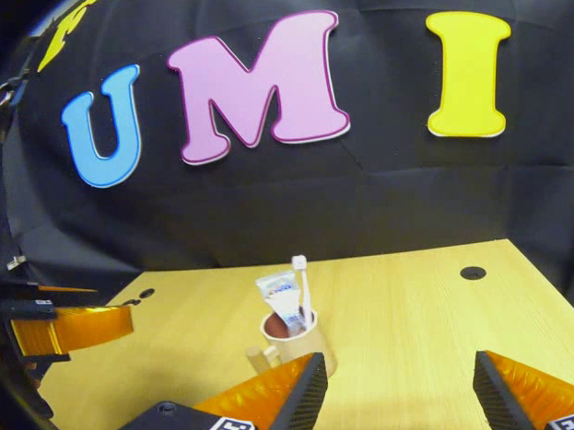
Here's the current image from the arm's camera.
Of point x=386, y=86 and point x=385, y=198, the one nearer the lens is point x=386, y=86.
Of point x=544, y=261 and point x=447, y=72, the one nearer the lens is point x=447, y=72.
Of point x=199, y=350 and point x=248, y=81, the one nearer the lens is point x=199, y=350.
